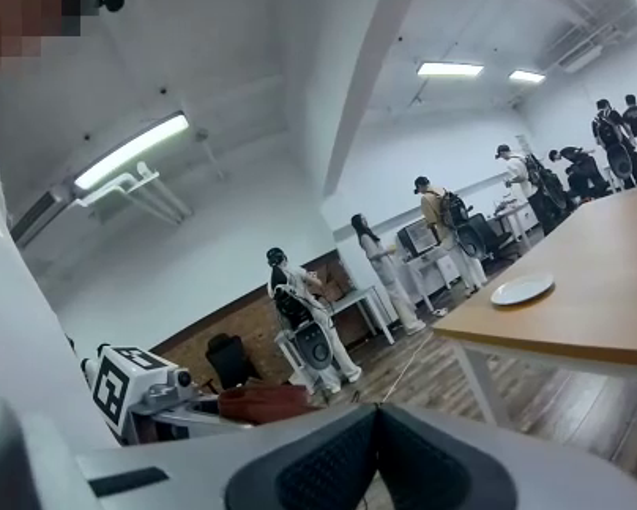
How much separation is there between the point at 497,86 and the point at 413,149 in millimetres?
2193

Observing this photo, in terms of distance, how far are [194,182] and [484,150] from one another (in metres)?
4.55

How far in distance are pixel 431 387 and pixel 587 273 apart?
54.39 inches

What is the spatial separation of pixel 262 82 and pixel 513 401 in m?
3.09

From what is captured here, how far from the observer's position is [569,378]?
0.68m

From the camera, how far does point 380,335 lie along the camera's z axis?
9.091 feet

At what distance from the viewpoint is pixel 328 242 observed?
9.931ft

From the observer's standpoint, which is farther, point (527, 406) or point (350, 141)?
point (350, 141)

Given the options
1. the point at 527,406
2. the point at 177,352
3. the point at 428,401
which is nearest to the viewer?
the point at 527,406

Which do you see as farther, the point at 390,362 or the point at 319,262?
the point at 319,262

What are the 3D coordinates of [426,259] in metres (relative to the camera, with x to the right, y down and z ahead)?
(1.366, 0.038, 2.827)

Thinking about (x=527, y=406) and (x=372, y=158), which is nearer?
(x=527, y=406)

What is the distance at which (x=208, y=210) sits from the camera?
117.12 inches

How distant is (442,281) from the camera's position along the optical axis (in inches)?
121.83

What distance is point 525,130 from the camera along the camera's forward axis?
3644 millimetres

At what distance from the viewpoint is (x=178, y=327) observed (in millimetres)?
2766

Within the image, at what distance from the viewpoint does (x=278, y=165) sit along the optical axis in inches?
122.26

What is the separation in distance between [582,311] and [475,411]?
1111 millimetres

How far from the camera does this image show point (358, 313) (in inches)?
114.52

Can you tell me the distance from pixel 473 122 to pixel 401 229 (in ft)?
8.90

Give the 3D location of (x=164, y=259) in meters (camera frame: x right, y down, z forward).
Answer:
(-1.916, 0.017, 2.858)

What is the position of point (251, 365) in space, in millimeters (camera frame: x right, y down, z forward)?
(-857, 1303, 2733)

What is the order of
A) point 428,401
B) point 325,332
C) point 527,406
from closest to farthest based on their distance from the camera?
point 527,406 < point 428,401 < point 325,332
